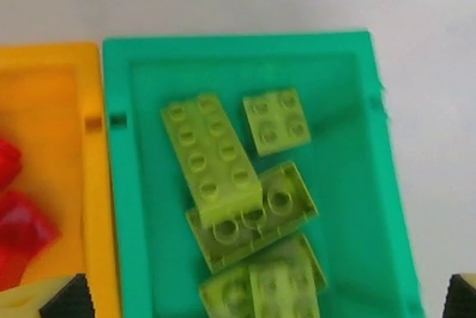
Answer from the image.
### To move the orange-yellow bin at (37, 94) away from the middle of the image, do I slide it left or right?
left

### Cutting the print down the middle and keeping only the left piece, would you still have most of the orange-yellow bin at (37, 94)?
yes

